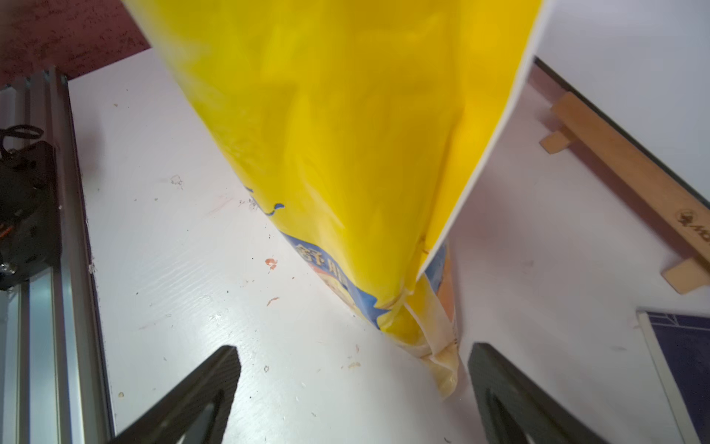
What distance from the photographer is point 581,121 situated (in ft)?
0.77

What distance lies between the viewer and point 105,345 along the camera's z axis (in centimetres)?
22.4

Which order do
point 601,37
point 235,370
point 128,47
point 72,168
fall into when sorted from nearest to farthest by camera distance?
point 235,370 < point 601,37 < point 72,168 < point 128,47

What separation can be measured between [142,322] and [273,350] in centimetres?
12.9

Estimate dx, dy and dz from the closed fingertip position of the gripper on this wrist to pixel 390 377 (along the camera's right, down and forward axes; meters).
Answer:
(0.031, 0.068, 0.103)

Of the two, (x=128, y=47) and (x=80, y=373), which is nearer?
(x=80, y=373)

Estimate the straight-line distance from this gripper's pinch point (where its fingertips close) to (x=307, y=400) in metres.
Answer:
0.13

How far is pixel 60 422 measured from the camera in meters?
0.20

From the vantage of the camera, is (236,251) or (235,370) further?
(236,251)

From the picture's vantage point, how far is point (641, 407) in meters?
0.18

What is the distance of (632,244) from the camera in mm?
231

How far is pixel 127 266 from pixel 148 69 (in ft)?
1.12

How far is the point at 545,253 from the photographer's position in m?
0.23

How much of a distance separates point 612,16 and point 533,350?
0.28 meters

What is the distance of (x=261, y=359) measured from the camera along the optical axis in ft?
0.69

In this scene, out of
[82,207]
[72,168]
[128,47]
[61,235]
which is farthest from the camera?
[128,47]

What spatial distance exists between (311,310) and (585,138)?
0.29 metres

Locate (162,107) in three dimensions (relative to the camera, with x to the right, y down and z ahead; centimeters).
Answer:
(-28.0, -15.2, 37.0)

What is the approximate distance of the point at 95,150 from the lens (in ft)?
1.11

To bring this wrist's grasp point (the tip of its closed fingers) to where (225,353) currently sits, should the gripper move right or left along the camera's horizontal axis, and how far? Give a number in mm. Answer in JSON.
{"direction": "left", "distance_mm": 47}

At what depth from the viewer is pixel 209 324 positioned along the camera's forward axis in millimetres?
226

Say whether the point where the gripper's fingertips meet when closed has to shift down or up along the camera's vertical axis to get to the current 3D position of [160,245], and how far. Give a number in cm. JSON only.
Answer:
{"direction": "up", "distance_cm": 2.2}

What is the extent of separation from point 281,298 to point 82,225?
0.27 meters

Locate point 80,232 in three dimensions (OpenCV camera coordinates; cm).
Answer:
(-31.5, 1.7, 28.9)

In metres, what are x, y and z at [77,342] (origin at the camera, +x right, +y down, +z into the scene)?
(-0.250, 0.106, 0.227)

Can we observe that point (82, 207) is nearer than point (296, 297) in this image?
No

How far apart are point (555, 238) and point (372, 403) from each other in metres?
0.22
